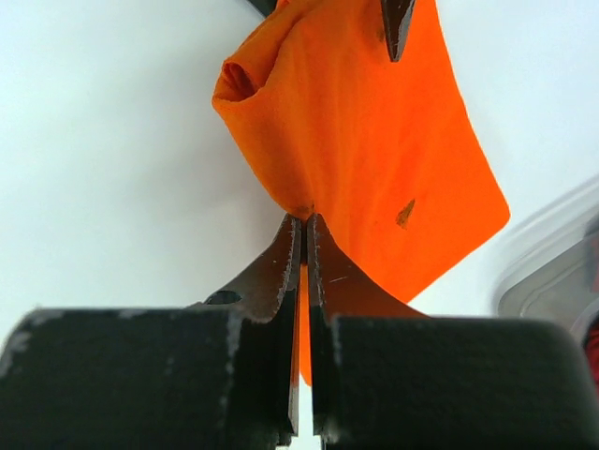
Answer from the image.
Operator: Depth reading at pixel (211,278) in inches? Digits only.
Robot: 9.1
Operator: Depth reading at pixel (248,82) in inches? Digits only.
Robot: 6.1
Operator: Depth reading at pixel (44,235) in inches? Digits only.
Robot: 7.6
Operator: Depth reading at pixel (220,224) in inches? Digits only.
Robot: 9.0
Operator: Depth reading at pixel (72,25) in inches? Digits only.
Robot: 7.1
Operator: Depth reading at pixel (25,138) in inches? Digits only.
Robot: 7.2
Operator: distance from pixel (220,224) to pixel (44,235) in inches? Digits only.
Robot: 3.7
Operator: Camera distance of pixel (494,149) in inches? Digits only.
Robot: 12.2
